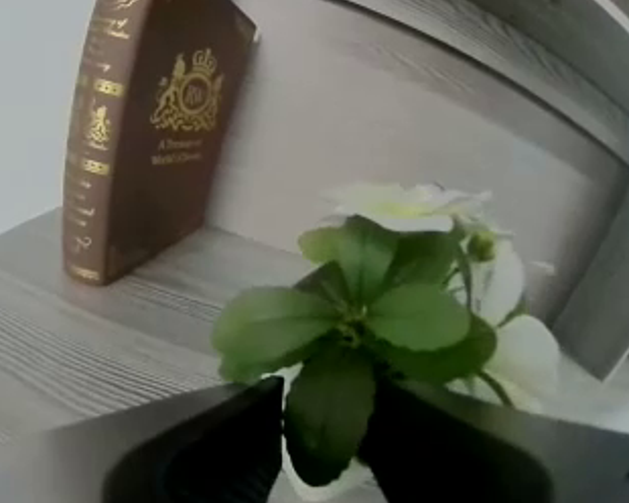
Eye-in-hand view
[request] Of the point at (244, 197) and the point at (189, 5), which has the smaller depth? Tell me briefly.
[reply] Should be the point at (189, 5).
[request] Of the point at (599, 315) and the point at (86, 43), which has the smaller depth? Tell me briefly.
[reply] Should be the point at (86, 43).
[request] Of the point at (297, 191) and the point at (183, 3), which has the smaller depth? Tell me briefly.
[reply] Should be the point at (183, 3).
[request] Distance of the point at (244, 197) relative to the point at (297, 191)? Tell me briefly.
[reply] Somewhere around 6.0 cm.
